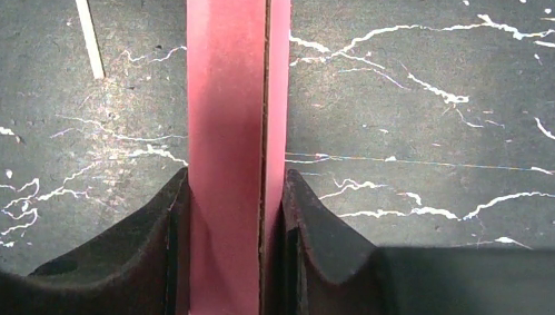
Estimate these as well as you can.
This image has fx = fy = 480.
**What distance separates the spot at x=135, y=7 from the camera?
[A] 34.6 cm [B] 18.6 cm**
[B]

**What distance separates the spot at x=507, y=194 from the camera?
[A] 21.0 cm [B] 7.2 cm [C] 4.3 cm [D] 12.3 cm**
[A]

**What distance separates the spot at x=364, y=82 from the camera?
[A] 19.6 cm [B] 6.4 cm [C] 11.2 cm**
[A]

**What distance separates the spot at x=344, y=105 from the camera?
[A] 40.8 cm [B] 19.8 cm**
[B]

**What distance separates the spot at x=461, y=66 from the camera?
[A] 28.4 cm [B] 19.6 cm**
[B]

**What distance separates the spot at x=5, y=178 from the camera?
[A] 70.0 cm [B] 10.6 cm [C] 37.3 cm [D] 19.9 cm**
[D]

